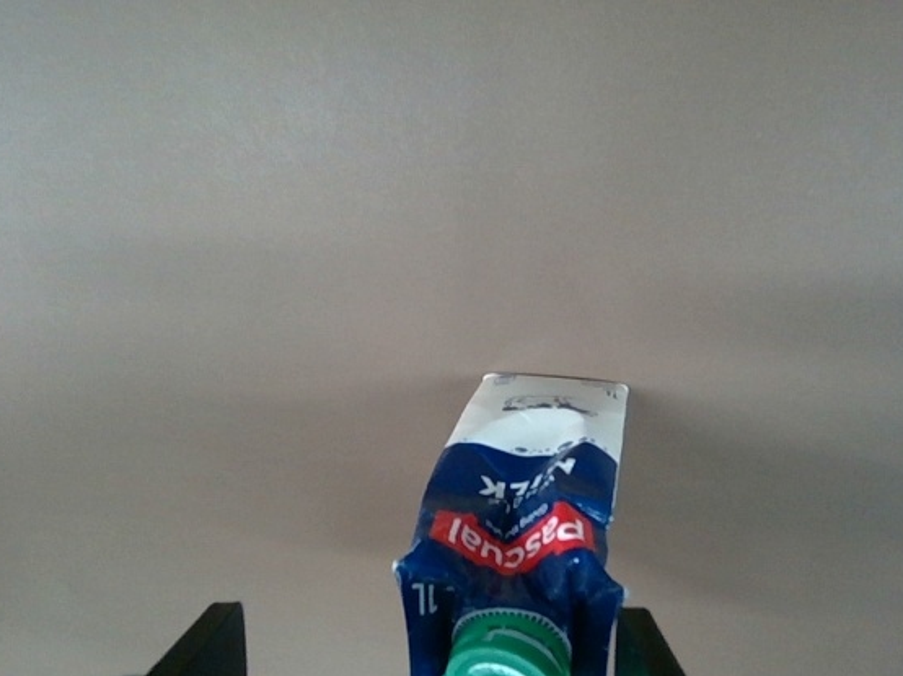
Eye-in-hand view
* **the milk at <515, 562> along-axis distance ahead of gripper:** 1.2 cm.
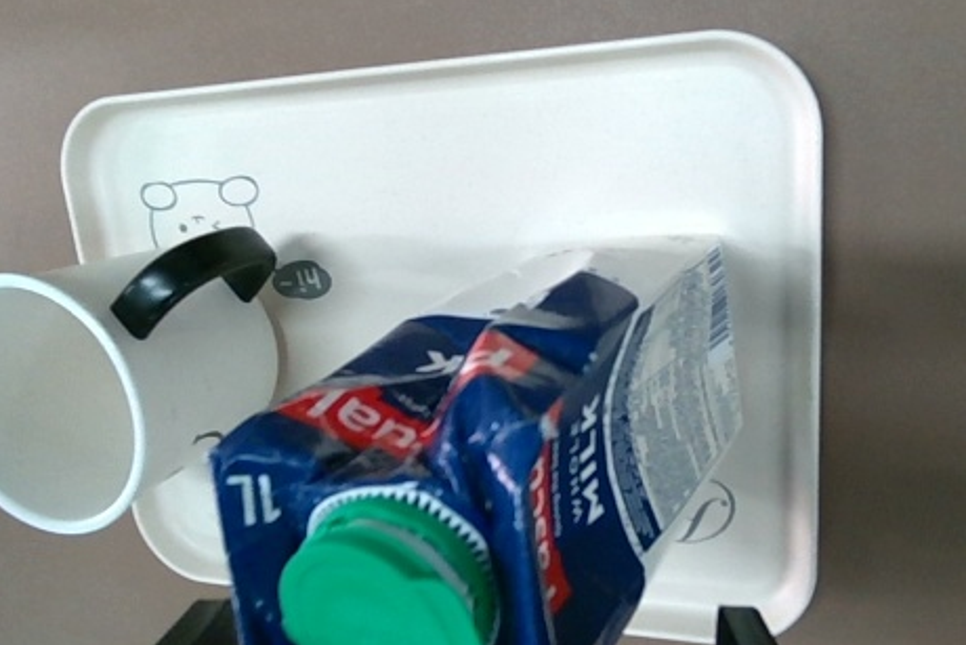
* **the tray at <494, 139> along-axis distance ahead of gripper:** 14.7 cm.
